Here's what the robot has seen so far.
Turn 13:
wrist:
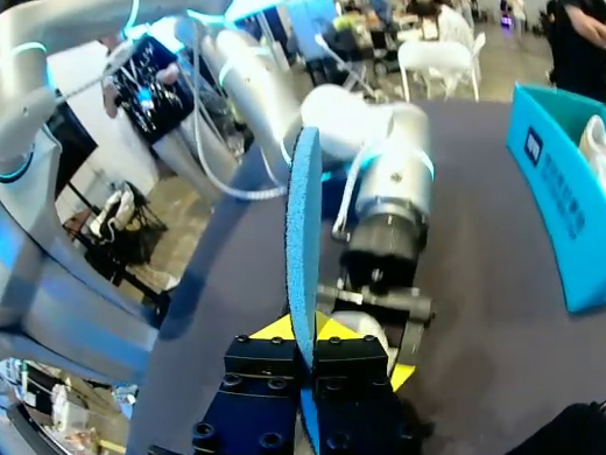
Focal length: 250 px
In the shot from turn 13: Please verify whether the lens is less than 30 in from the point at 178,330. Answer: Yes.
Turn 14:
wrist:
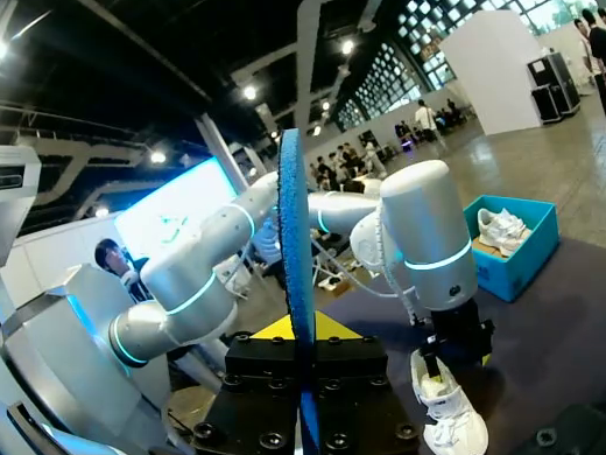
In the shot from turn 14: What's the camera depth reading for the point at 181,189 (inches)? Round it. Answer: 70 in.
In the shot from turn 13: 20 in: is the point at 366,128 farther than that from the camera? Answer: No.
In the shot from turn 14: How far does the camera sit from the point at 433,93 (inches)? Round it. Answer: 231 in.
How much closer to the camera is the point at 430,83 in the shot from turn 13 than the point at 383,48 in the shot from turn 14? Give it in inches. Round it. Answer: 168 in.
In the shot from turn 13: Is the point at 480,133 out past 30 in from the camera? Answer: No.
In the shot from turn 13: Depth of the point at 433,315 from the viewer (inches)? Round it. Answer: 10 in.
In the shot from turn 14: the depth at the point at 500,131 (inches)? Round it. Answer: 156 in.
